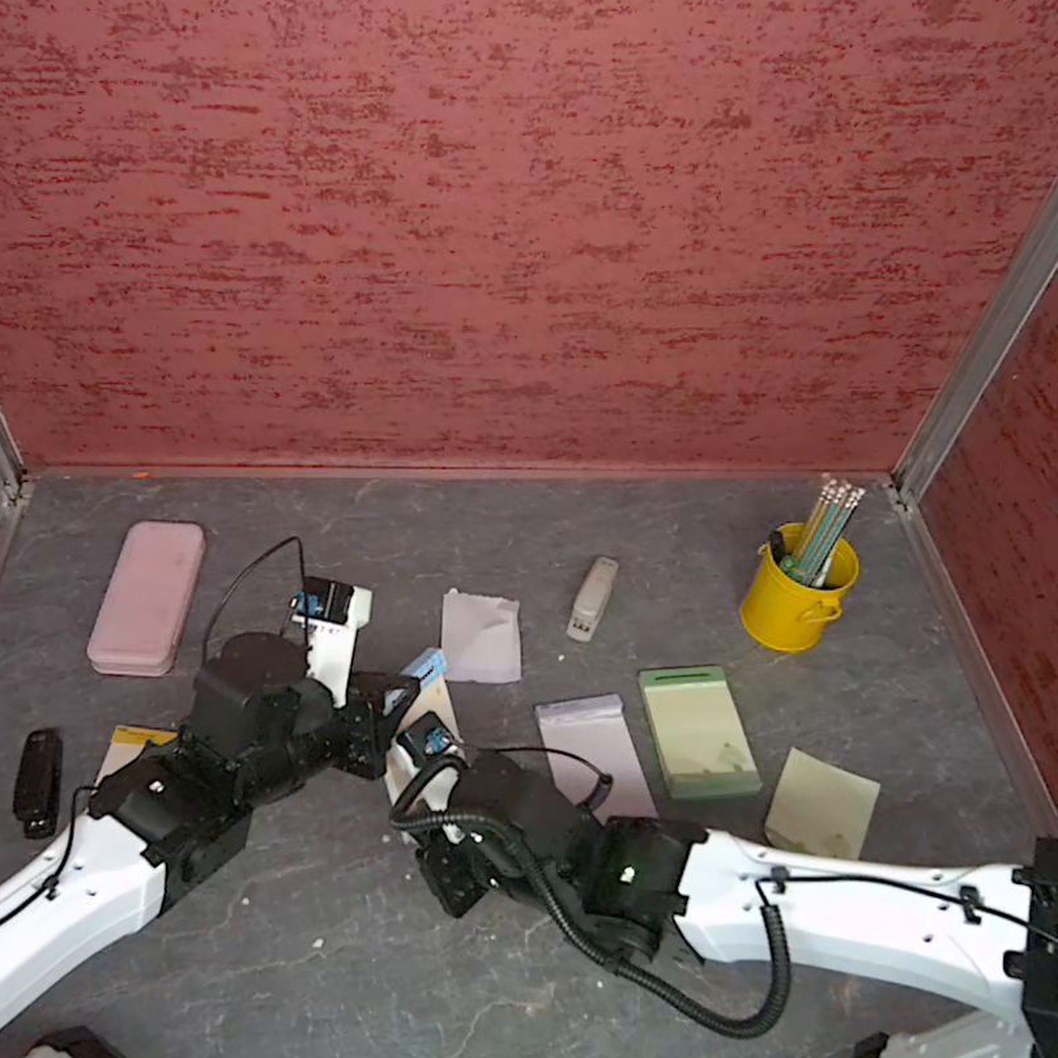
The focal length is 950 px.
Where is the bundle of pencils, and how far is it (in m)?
(833, 503), 0.979 m
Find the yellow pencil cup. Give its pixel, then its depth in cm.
(783, 613), 101.8 cm
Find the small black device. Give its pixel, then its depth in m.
(43, 756), 0.941 m
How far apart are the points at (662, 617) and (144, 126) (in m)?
0.75
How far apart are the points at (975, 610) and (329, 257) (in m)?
0.87
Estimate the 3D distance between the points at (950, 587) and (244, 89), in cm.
100.3
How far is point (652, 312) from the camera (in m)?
1.07
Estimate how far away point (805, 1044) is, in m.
0.81
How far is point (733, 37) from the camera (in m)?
0.84
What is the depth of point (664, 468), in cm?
126.7
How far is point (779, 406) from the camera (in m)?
1.18
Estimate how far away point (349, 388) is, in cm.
115.8
